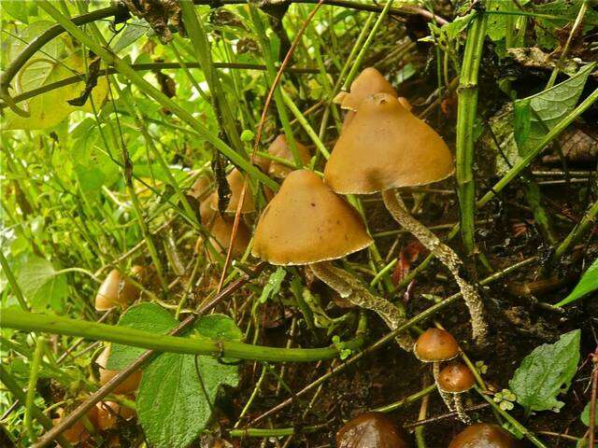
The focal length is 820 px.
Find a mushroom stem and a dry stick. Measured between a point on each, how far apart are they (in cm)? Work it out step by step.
Mushroom stem: at (442, 257), depth ≈ 32.1 cm
Dry stick: at (393, 335), depth ≈ 34.1 cm
Gap across the image ≈ 3.8 cm
Depth gap = 34.1 − 32.1 = 2.0 cm
Total distance = √(gap across the image² + depth gap²) = √(3.8² + 2.0²) = 4.3 cm
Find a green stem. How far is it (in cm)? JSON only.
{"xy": [467, 130], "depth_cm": 30.6}
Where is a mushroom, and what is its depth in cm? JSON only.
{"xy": [397, 166], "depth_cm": 29.2}
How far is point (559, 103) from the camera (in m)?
0.31
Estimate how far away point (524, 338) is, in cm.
33.8
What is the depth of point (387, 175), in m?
0.29
